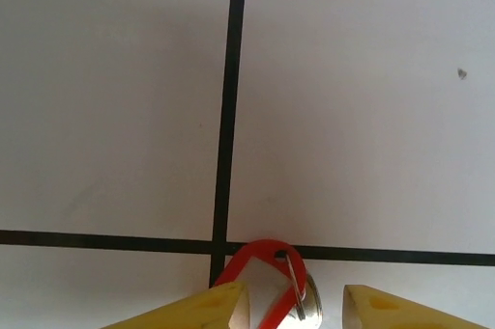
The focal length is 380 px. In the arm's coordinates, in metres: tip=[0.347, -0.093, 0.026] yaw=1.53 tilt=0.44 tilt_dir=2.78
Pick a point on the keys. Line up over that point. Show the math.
Keys: at (263, 301)
Where the gripper would land: (287, 279)
Error right in the picture ≈ -0.007 m
Error up in the picture ≈ -0.006 m
Picture right, in the arm's axes = (cos(yaw), sin(yaw)) = (cos(1.53), sin(1.53)) = (0.041, 0.999)
Picture up, in the arm's axes = (-sin(yaw), cos(yaw)) = (-0.999, 0.041)
Move = error right × picture right + error up × picture up = -0.007 × (0.041, 0.999) + (-0.006) × (-0.999, 0.041) = (0.006, -0.007) m
Goal = tip + move = (0.347, -0.093) + (0.006, -0.007) = (0.353, -0.100) m
Length of the move = √(0.006² + (-0.007)²) = 0.009 m
Already lined up (within 0.02 m)? 0.009 < 0.02, so yes
